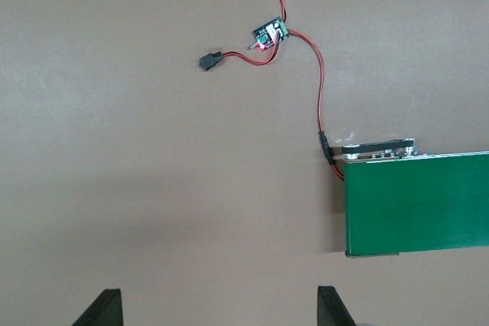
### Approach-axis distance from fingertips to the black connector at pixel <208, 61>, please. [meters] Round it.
0.38 m

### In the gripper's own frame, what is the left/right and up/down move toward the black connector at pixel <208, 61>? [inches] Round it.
left by 2 in, then up by 8 in

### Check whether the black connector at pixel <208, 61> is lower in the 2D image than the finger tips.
no

